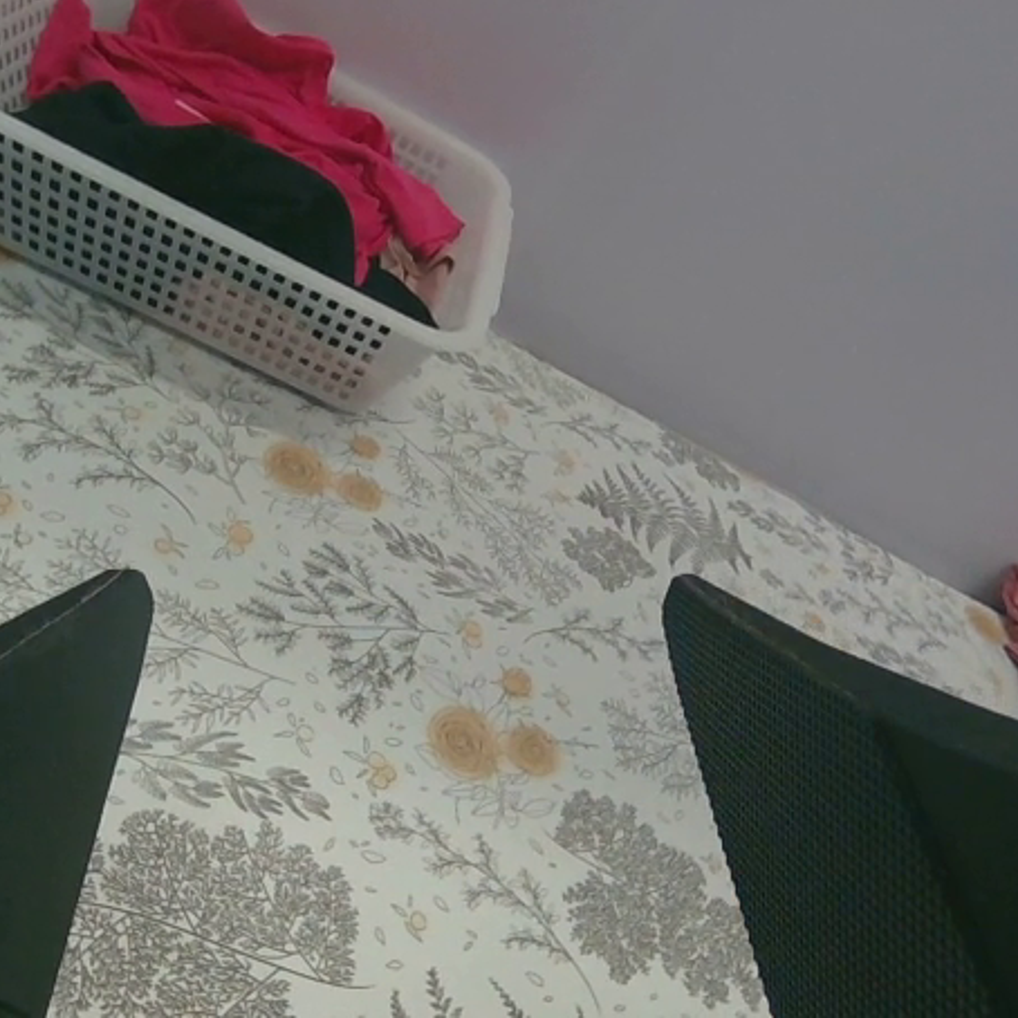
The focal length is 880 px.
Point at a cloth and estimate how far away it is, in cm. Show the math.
Location: (189, 63)
Opposite edges: (56, 3), (460, 227)
Size in the image = sqrt((460 - 56)**2 + (227 - 3)**2) = 462 px
Real size ~ 30.0 cm
Distance = focal length * real size / size in the image = 880 * 30.0 / 462 = 57.1 cm
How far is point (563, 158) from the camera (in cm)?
64.3
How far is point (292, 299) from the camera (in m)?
0.478
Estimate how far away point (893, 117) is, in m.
0.579
